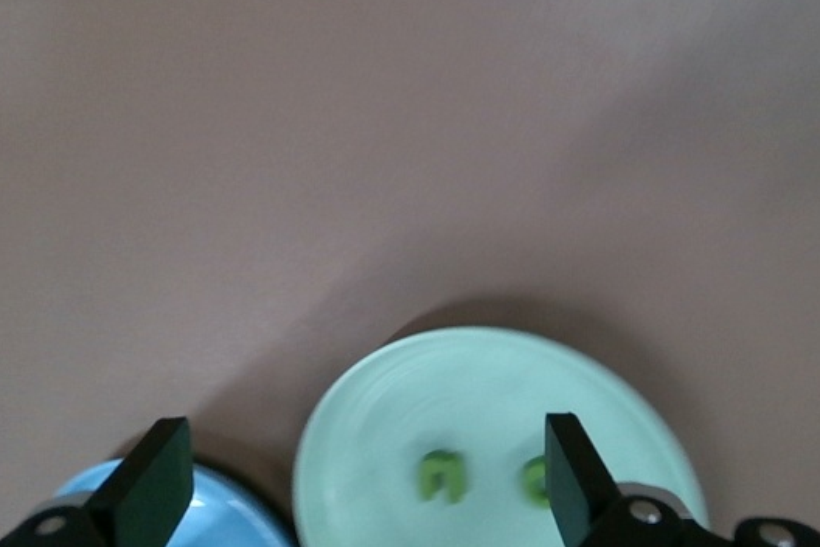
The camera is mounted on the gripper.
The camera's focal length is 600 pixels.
jaw tips to the blue plate at x=229, y=535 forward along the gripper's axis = 17.6 centimetres
the blue plate at x=229, y=535 left-right relation to gripper = left
the blue plate at x=229, y=535 up/down from approach axis (gripper frame) = down by 15.9 centimetres
